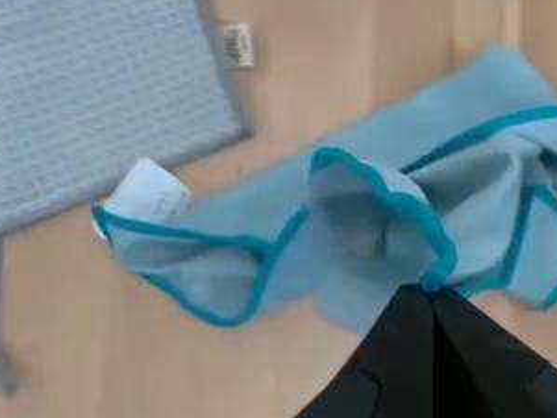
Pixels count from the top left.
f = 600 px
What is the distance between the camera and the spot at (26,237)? About 334 millimetres.
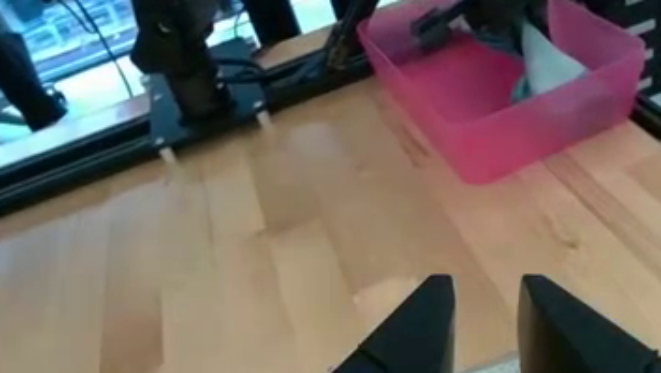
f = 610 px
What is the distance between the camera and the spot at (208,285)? About 505 millimetres.
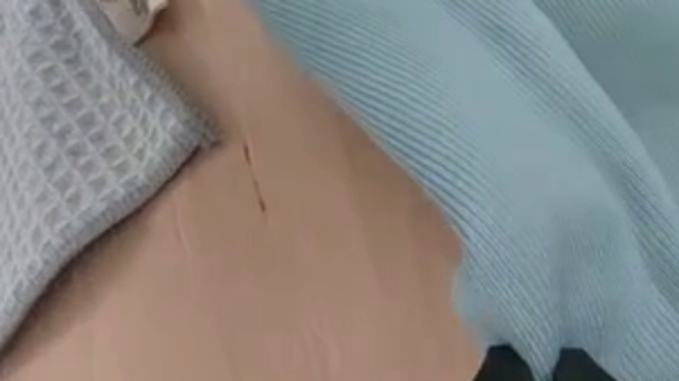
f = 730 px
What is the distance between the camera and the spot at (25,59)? About 252 millimetres.
